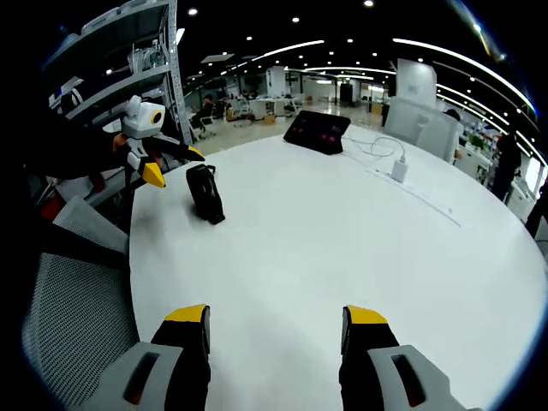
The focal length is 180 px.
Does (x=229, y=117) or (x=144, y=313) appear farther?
(x=229, y=117)

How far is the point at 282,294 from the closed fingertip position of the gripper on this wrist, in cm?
7.8

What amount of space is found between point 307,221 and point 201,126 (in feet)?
15.424

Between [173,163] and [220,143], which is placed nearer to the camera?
[173,163]

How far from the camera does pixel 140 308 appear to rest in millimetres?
182

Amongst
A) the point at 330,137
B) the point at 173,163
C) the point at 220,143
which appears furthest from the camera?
the point at 220,143

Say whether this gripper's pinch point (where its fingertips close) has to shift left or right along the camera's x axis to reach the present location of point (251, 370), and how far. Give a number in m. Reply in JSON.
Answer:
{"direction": "left", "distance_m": 0.028}

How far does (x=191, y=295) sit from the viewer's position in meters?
0.202

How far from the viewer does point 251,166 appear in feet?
1.529

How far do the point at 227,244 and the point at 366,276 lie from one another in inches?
7.95

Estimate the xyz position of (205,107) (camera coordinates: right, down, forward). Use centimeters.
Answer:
(-205.1, -328.5, 435.6)

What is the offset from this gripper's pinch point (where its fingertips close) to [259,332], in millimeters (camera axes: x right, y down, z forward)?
(-20, 59, 40)

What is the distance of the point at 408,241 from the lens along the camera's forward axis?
0.234m

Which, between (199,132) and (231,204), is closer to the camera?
(231,204)

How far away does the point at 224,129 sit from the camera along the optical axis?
379.4 centimetres

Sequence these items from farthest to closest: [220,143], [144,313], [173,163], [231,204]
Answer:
1. [220,143]
2. [173,163]
3. [231,204]
4. [144,313]

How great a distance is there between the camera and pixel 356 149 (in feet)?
1.754

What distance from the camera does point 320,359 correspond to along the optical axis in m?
0.136

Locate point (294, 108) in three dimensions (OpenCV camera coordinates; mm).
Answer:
(478, -2809, 3999)

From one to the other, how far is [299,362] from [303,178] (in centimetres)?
34.9

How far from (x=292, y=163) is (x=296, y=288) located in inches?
13.65

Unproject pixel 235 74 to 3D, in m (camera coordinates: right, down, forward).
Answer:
(-1.320, -4.710, 4.470)

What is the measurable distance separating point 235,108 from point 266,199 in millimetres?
5168

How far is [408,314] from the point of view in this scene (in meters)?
0.151

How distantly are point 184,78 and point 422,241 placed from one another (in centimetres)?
663.2

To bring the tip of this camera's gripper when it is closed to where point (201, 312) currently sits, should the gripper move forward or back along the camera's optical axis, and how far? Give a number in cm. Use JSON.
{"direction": "back", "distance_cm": 3.8}

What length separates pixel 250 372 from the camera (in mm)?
131
